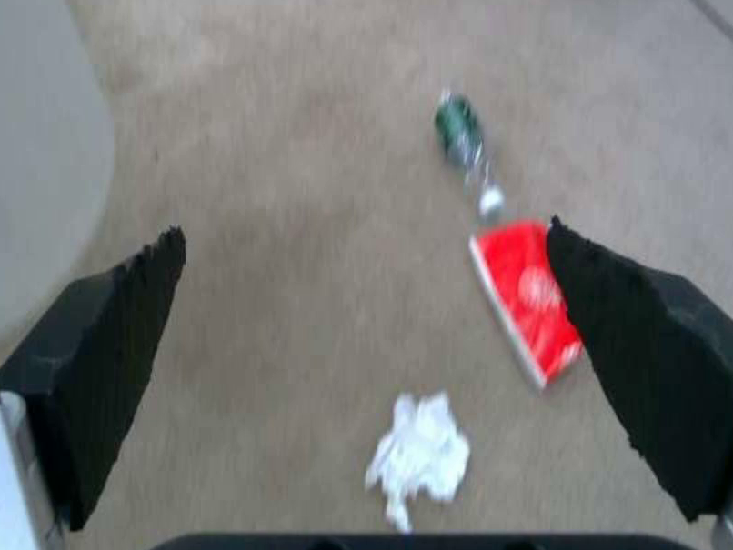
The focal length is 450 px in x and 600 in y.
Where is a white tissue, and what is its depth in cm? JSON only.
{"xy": [424, 453], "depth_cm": 44.5}
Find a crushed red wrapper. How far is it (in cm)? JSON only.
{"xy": [509, 255], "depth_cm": 56.7}
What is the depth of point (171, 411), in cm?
46.0
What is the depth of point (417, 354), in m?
0.520
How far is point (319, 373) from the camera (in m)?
0.498
